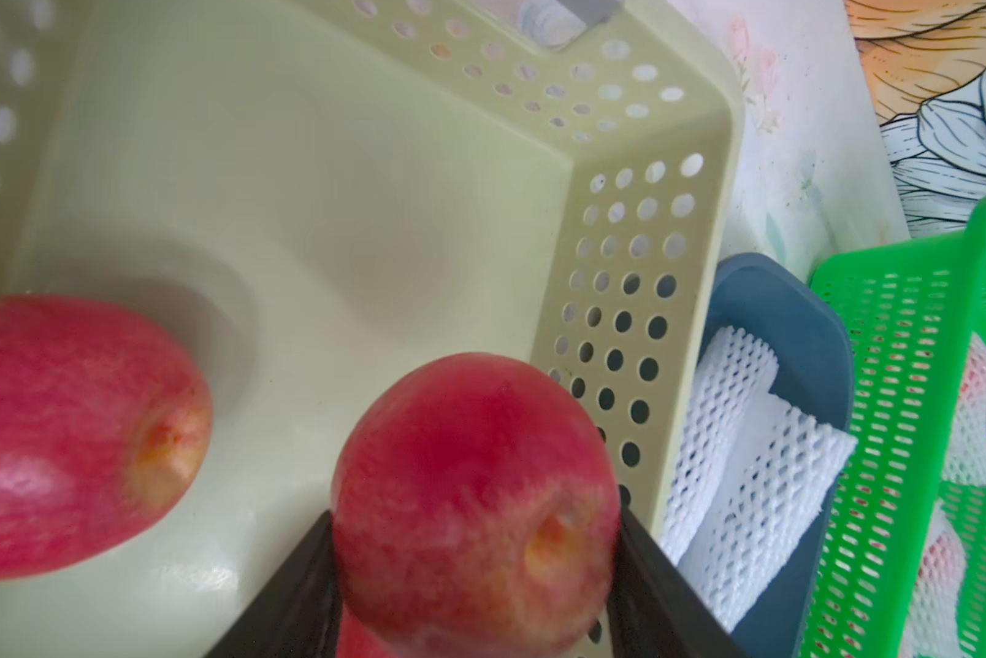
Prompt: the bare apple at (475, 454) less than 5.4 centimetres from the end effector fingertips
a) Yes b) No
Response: a) Yes

